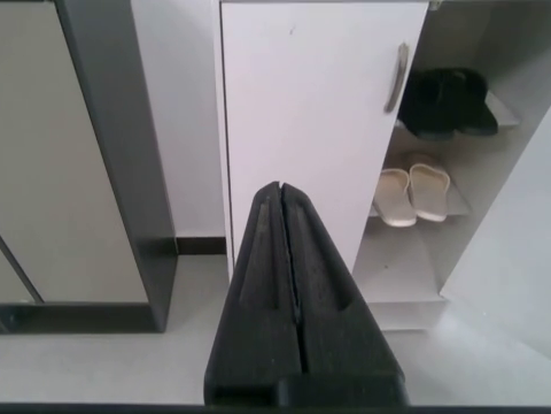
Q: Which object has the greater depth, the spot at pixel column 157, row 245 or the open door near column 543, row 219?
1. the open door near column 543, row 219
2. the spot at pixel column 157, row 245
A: 2
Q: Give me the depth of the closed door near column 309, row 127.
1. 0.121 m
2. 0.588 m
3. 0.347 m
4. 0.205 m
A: 2
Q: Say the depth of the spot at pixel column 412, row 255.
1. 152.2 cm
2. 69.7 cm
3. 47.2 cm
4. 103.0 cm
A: 4
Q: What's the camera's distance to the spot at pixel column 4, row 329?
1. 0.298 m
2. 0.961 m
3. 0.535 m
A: 2
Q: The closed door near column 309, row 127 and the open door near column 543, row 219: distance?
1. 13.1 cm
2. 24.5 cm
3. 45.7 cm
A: 3
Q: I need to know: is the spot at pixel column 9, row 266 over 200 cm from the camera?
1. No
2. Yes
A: 1
